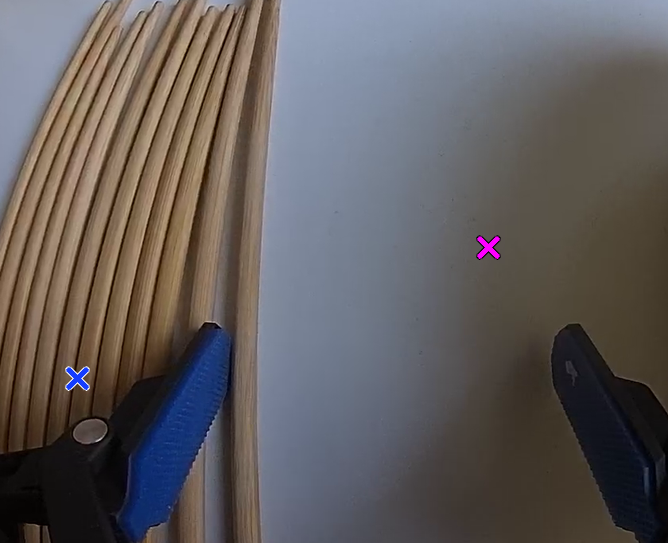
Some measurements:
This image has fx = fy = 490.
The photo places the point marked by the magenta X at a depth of 13 cm.
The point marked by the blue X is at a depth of 12 cm.
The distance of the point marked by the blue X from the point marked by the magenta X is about 12 cm.
